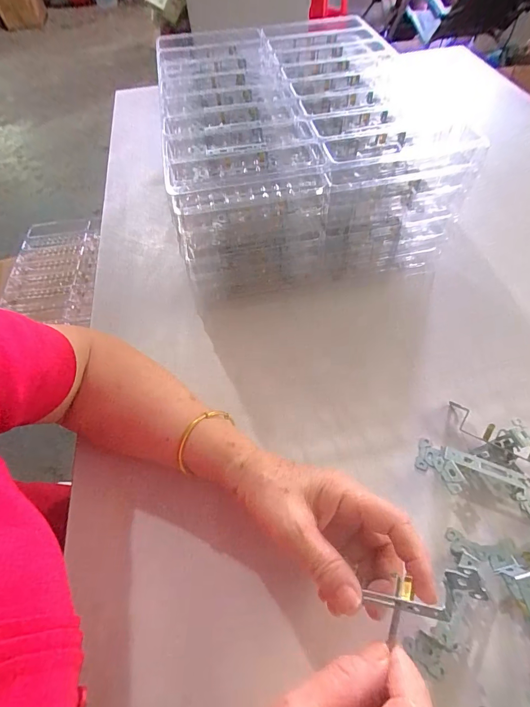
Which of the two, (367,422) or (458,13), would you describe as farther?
(458,13)

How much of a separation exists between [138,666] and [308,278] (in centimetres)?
43.1

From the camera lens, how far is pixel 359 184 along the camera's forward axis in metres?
0.380

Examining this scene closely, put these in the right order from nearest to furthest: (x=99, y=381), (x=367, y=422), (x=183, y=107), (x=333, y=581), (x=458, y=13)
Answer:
1. (x=333, y=581)
2. (x=99, y=381)
3. (x=367, y=422)
4. (x=183, y=107)
5. (x=458, y=13)

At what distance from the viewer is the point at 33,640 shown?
0.621 ft

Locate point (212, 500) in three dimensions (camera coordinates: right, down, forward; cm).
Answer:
(-5.0, 13.9, 32.8)

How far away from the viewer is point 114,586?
0.309 meters

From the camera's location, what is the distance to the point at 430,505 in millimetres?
325

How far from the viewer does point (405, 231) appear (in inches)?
17.60

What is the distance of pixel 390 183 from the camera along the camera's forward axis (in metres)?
0.389

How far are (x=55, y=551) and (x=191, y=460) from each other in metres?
0.116

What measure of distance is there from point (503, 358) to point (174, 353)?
1.301 ft

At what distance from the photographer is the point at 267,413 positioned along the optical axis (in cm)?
38.8

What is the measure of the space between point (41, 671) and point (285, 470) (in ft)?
0.594

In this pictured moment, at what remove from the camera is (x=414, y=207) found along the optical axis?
16.75 inches

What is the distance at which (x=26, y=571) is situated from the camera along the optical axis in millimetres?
204

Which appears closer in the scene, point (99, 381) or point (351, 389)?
point (99, 381)

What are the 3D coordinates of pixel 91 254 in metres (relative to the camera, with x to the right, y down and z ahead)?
(-0.478, -0.271, 0.954)

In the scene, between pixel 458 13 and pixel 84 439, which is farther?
pixel 458 13

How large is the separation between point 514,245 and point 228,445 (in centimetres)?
47.7

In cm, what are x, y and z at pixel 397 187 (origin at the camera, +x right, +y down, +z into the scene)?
(15.3, -19.1, 39.9)

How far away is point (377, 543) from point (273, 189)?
0.358 metres

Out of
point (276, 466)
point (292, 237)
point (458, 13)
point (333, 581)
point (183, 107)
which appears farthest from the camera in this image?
point (458, 13)
